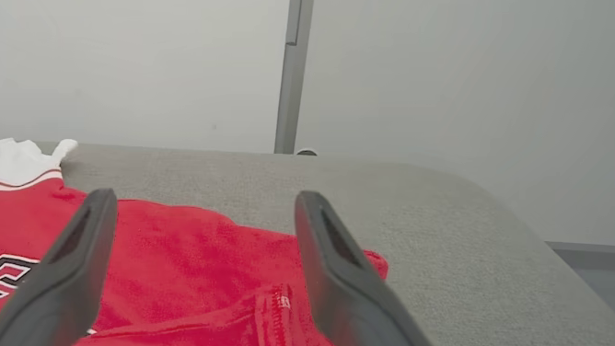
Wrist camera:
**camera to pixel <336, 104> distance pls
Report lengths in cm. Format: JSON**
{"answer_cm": 79.7}

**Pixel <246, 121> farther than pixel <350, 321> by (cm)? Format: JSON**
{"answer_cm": 64.5}

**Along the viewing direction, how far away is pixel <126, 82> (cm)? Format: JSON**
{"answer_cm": 65.7}

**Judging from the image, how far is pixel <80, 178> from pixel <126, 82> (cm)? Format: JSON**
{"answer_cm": 31.0}

